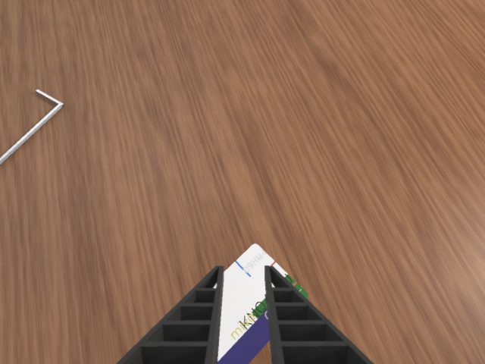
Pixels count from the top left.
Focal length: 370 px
Which object, the card at column 246, row 307 or the hex key at column 35, row 127, has more distance to the camera?
The hex key.
From this vantage point, how far off is the spot at column 282, row 126? Give it in centimetres.
32.5cm.
Between the card at column 246, row 307 and the hex key at column 35, row 127, what's the distance? Give it in centimetres.
22.7cm.
How far from the camera would you say the spot at column 356, row 113 is? Give it in centimetres.
33.6cm.
At what distance from the camera does the spot at column 199, row 278 appear? Give it in centimetres.
26.0cm.
What is the direct line distance between the spot at column 282, row 126 and the spot at column 35, row 235? Give it in centimetres.
21.5cm.
Looking at this photo, what's the depth of the spot at column 35, row 235? Give it in centimetres.
26.9cm.
